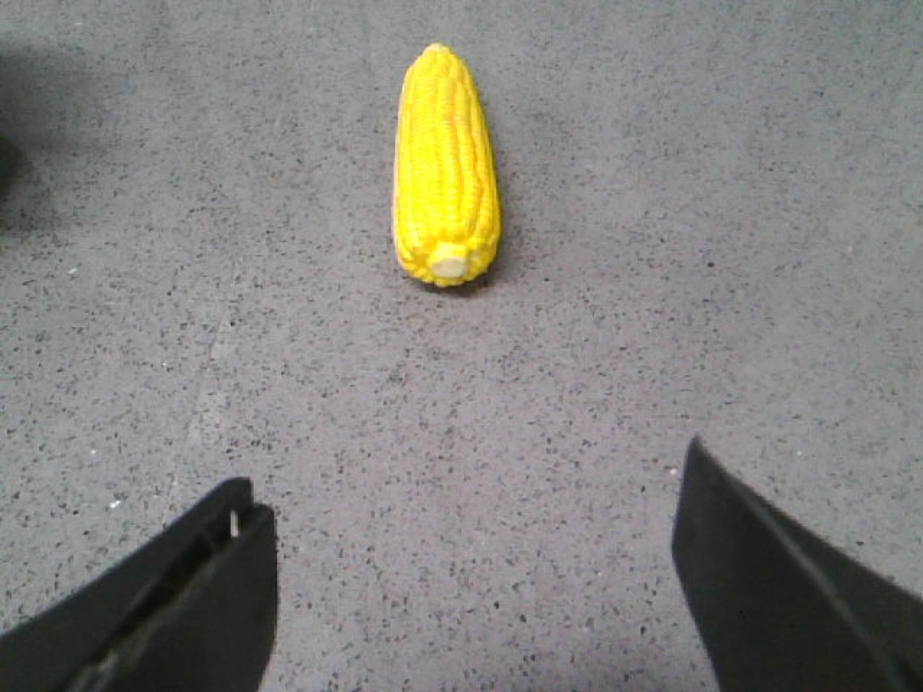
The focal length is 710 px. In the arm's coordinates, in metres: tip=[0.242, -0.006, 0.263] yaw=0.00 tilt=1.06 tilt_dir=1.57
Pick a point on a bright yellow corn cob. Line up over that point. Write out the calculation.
Bright yellow corn cob: pixel (447, 201)
Going straight down, the gripper lands: below the picture
Error right in the picture ≈ -0.009 m
Error up in the picture ≈ 0.202 m
Picture right, in the arm's axes = (cos(yaw), sin(yaw)) = (cos(0.00), sin(0.00)) = (1.000, 0.000)
Picture up, in the arm's axes = (-sin(yaw), cos(yaw)) = (0.000, 1.000)
Move = error right × picture right + error up × picture up = -0.009 × (1.000, 0.000) + 0.202 × (0.000, 1.000) = (-0.009, 0.202) m
New position = tip + move = (0.242, -0.006) + (-0.009, 0.202) = (0.233, 0.196) m
Distance to move = √((-0.009)² + 0.202²) = 0.202 m
Lined up already (within 0.02 m)? 0.202 ≥ 0.02, so no
